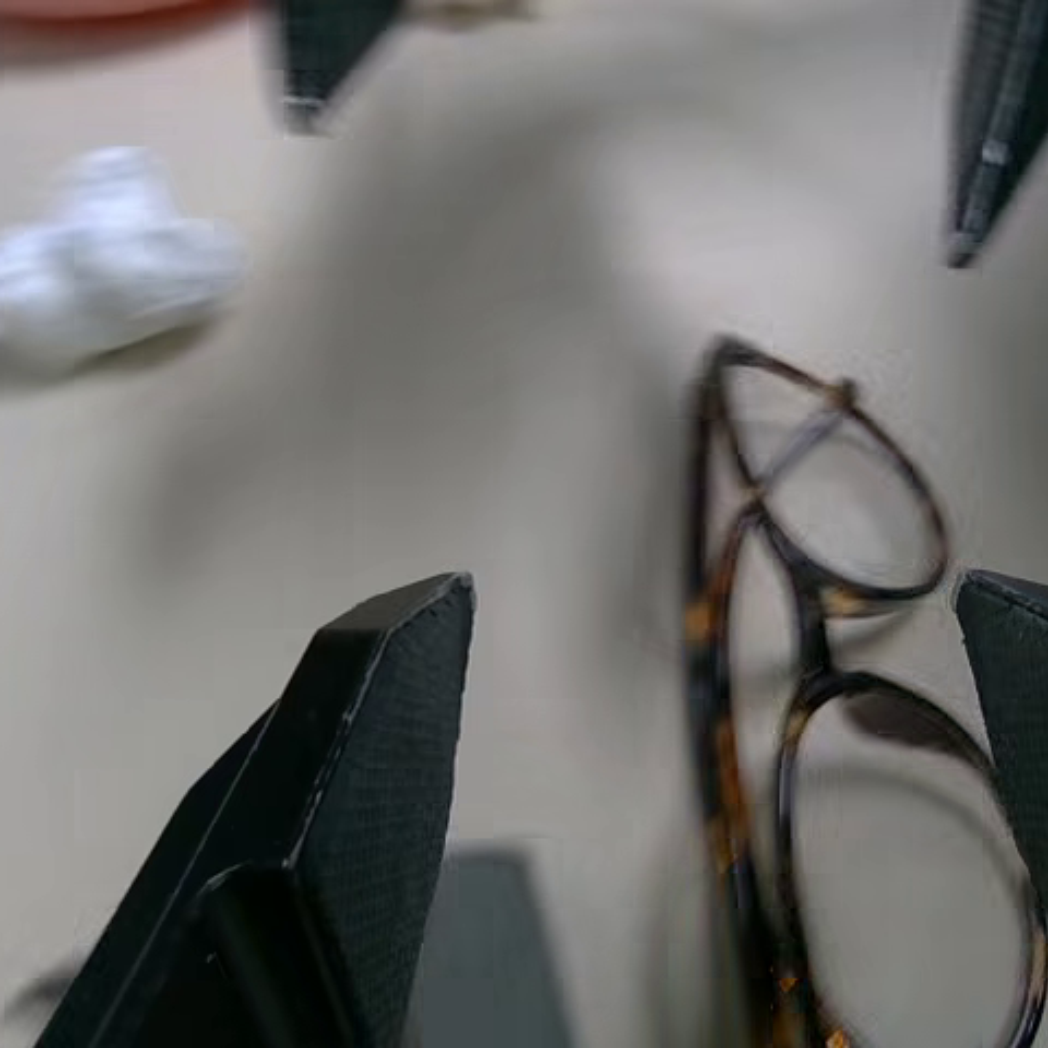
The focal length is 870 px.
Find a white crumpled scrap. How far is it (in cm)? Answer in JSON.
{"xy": [94, 278], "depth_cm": 18.5}
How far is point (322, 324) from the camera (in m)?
0.188
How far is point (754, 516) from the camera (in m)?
0.157
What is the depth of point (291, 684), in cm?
7.3
